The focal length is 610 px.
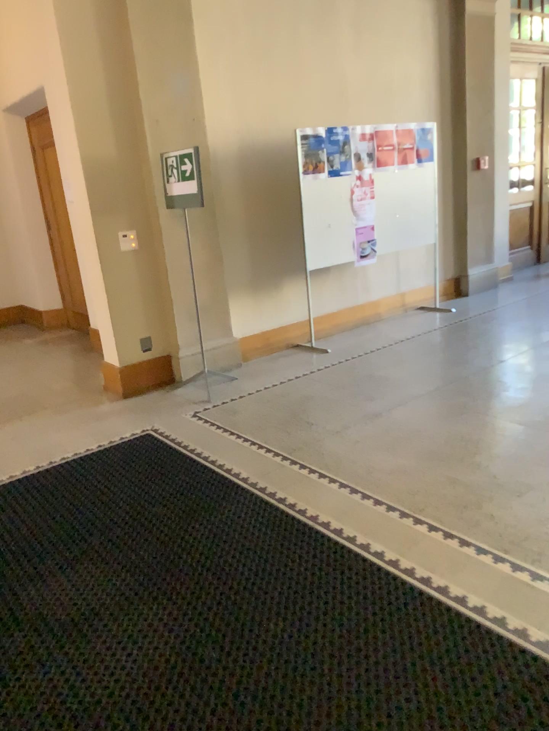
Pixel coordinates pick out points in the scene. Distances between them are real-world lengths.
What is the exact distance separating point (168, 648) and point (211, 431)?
1.95 meters

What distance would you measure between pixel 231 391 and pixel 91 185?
183 centimetres

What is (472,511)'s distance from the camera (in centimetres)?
277

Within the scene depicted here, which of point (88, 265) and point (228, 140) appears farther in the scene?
point (228, 140)

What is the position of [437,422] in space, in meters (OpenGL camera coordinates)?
(1.02, -0.40, -3.76)

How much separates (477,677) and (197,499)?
1.64m

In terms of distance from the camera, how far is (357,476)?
3.20 metres

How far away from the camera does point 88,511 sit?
10.2ft

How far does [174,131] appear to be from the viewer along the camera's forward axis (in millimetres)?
4645

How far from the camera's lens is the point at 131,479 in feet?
11.2

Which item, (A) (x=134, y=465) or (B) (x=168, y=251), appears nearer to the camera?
(A) (x=134, y=465)

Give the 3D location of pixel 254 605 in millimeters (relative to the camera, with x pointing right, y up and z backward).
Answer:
(-71, -944, -2311)

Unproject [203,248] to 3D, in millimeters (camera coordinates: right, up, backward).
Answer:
(-575, 895, -4977)

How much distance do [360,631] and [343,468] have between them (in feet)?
4.09

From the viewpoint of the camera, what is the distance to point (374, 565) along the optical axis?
2.46 metres

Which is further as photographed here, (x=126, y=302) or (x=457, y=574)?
(x=126, y=302)

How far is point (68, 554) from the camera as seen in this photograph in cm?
276

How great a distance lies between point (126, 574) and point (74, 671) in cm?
53

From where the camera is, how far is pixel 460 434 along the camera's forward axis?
356cm

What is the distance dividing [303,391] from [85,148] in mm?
2372

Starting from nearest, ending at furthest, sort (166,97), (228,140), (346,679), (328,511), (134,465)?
(346,679)
(328,511)
(134,465)
(166,97)
(228,140)

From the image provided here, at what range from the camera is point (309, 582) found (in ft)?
7.91

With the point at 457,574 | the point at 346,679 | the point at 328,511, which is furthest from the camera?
the point at 328,511
